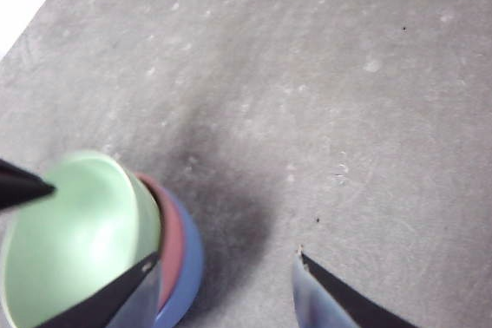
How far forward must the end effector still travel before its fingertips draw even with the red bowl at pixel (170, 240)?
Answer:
About 14.0 cm along the axis.
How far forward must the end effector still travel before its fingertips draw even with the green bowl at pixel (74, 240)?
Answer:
About 18.6 cm along the axis.
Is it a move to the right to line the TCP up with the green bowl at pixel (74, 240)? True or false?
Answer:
false
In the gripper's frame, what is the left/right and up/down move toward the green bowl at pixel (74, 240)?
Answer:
Shift 13.3 cm to the left and 9.6 cm down.
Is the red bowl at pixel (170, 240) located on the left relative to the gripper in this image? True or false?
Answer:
true
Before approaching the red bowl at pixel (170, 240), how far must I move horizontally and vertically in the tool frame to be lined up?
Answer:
The in-plane displacement from the gripper axis to the red bowl at pixel (170, 240) amounts to 4.2 cm to the left and 7.0 cm down.
